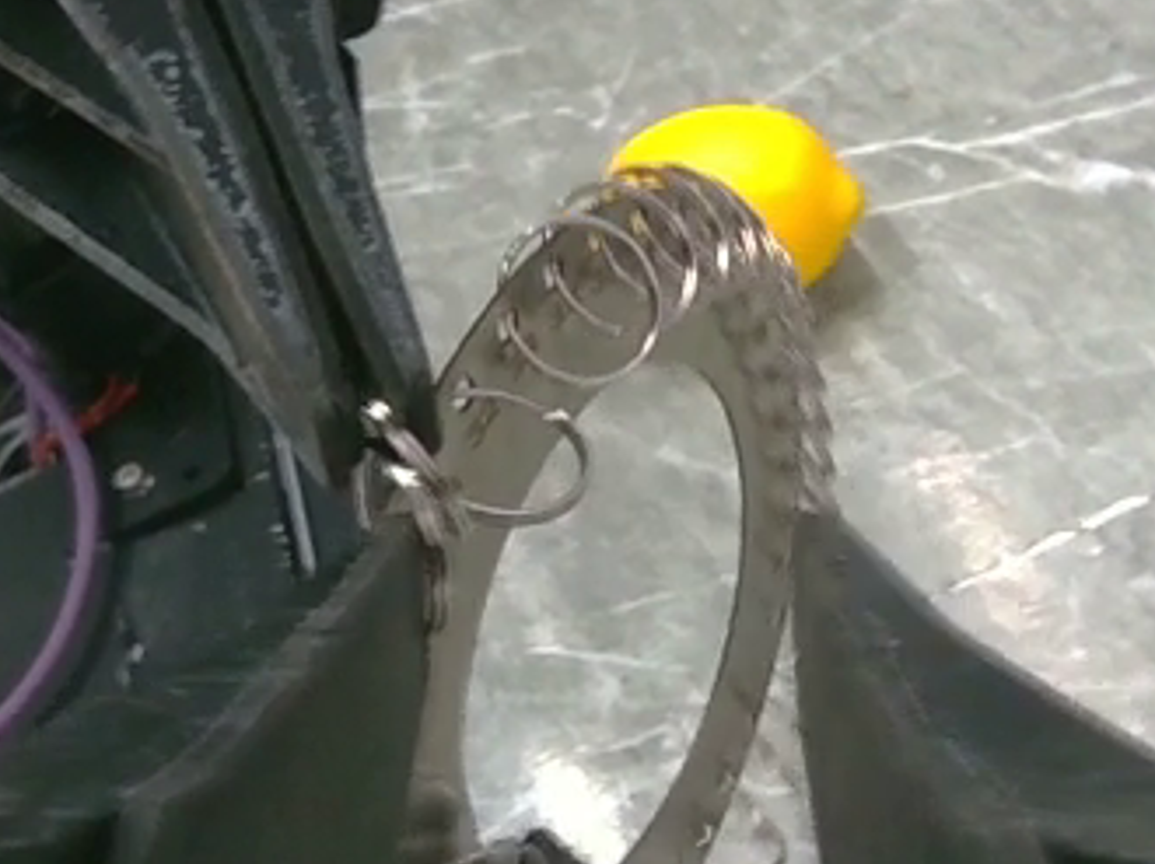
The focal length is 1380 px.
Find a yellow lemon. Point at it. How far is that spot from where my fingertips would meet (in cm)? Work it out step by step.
Where the fingertips would meet: pixel (603, 542), depth ≈ 14.9 cm
Yellow lemon: pixel (761, 152), depth ≈ 42.9 cm
Forward = object depth - fingertip depth = 42.9 - 14.9 = 28.0 cm
Right of the fingertips ≈ 3.9 cm
Down from the fingertips ≈ -8.7 cm
Distance = √(forward² + right² + down²) = √(28.0² + 3.9² + (-8.7)²) = 29.6 cm
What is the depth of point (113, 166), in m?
0.173
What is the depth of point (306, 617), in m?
0.111
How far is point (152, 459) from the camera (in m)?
0.499
